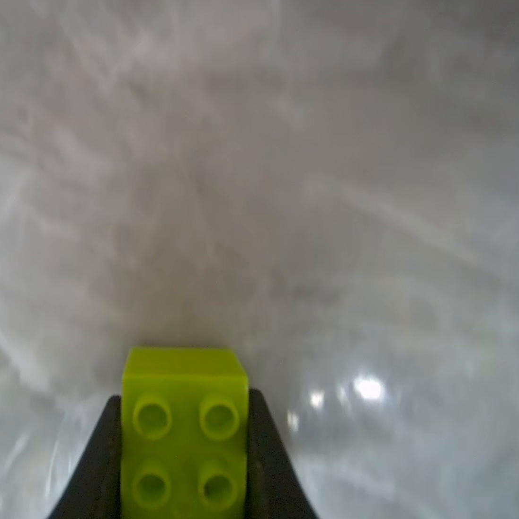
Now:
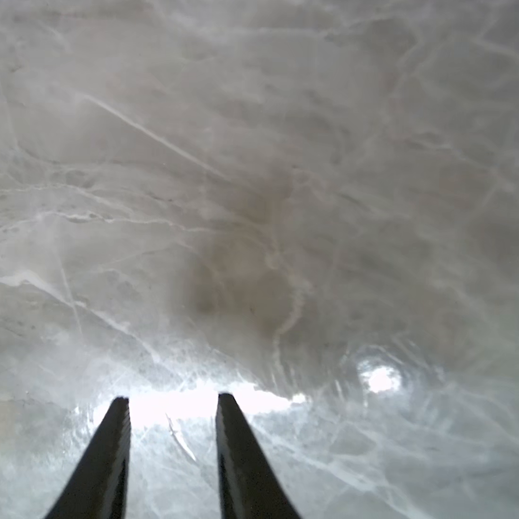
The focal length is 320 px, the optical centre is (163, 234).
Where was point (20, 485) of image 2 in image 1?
out of view
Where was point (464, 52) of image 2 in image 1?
out of view
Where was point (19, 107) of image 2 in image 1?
[217, 199]
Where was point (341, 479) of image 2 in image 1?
out of view
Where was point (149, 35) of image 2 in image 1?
[421, 108]
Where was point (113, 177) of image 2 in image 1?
[368, 290]
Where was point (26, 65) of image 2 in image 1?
[230, 143]
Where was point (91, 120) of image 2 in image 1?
[333, 216]
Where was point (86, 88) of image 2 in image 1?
[326, 174]
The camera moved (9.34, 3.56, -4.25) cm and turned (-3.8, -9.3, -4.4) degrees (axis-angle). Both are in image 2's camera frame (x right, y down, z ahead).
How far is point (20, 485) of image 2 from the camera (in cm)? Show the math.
Match in image 1: out of view, so can't triangulate
Estimated depth ≈ 15.8 cm
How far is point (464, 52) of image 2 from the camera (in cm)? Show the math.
Match in image 1: out of view, so can't triangulate
Estimated depth ≈ 9.3 cm
